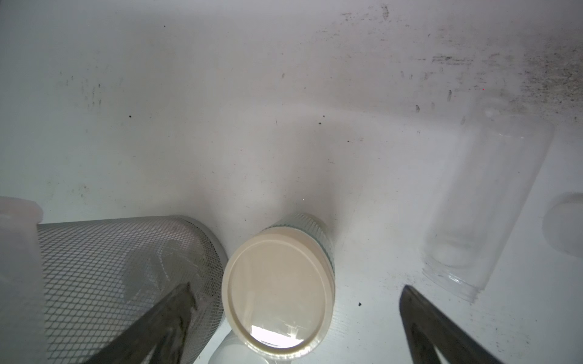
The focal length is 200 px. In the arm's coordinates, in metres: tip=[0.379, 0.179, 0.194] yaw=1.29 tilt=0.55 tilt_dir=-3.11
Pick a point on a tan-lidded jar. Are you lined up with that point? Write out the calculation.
Tan-lidded jar: at (279, 293)
Where the gripper would land: (305, 267)
Offset right in the picture ≈ -0.018 m
Offset up in the picture ≈ -0.019 m
Picture right, in the arm's axes = (cos(yaw), sin(yaw)) = (cos(1.29), sin(1.29)) = (0.277, 0.961)
Picture up, in the arm's axes = (-sin(yaw), cos(yaw)) = (-0.961, 0.277)
Move = offset right × picture right + offset up × picture up = -0.018 × (0.277, 0.961) + (-0.019) × (-0.961, 0.277) = (0.013, -0.023) m
Target = tip + move = (0.379, 0.179) + (0.013, -0.023) = (0.392, 0.156) m
Distance to move = √(0.013² + (-0.023)²) = 0.026 m
Lined up (within 0.02 m)? 0.026 ≥ 0.02, so no
